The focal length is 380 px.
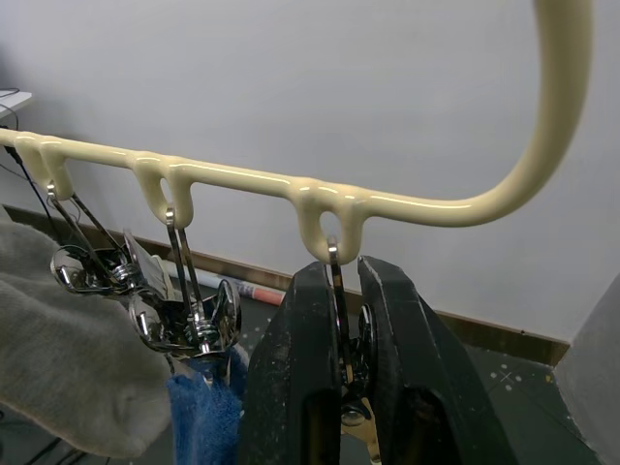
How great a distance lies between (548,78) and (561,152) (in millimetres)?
14

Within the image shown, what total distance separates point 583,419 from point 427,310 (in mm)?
1021

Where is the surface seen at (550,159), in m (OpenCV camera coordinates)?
(0.048, -0.014, 0.074)

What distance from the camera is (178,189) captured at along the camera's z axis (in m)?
0.103

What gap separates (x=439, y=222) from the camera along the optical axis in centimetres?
8.0

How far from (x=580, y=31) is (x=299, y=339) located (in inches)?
2.90

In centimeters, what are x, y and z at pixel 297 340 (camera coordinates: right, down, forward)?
(-0.2, 1.9, 6.6)

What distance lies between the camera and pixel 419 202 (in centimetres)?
8.0

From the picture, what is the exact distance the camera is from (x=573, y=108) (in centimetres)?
7.1

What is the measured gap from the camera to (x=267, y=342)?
6.8 centimetres

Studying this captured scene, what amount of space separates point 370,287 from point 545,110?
0.051 metres

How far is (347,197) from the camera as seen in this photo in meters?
0.086

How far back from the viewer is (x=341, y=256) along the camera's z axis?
0.095m

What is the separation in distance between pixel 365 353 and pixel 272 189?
1.71 inches

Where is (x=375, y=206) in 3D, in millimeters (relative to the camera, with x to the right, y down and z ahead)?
(15, -5, 85)

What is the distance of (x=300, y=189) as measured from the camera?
89 mm

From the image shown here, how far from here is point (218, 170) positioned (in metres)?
0.099
